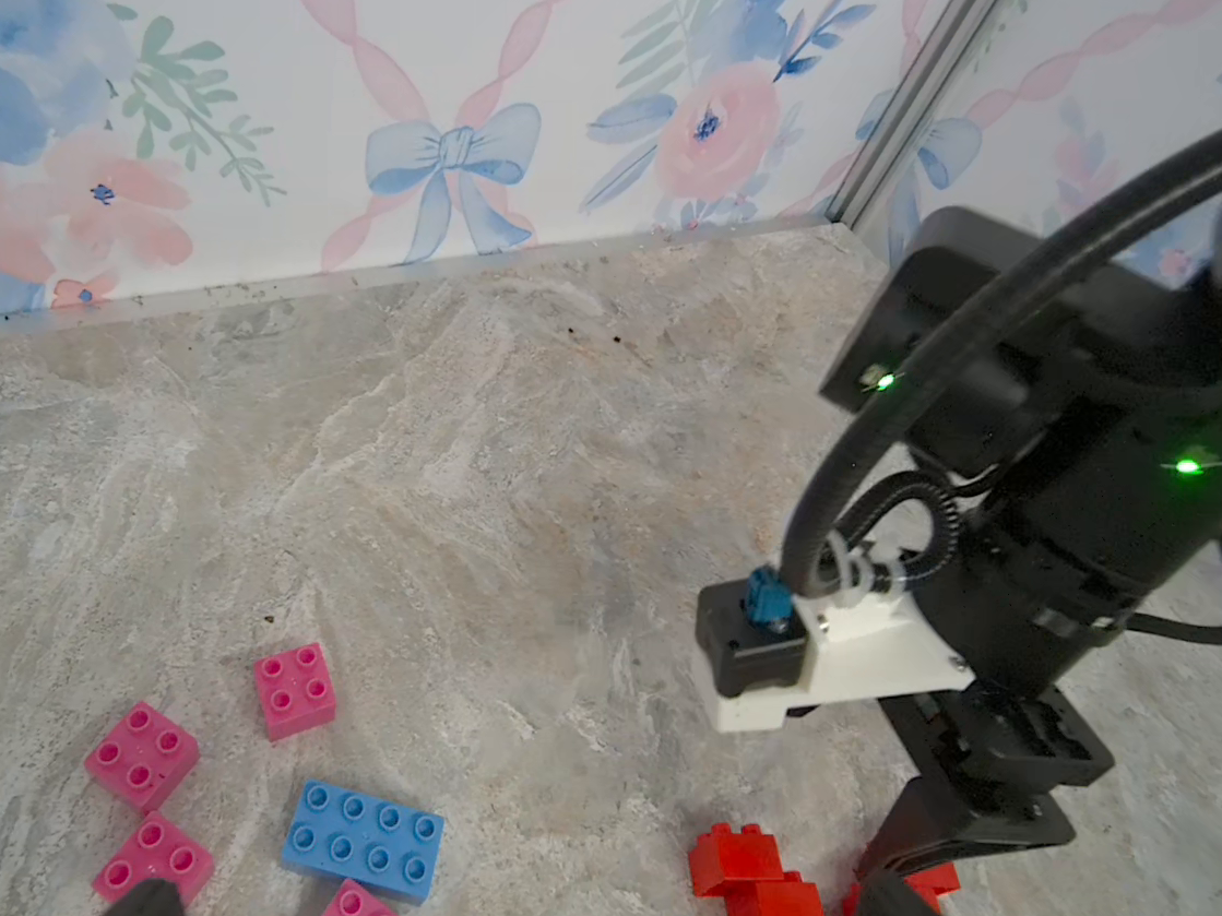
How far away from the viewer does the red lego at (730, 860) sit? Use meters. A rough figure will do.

around 0.34 meters

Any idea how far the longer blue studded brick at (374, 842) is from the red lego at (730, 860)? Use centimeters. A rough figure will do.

around 16 centimeters

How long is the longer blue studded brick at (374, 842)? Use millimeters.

around 63 millimeters

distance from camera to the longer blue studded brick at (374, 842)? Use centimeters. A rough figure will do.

around 31 centimeters

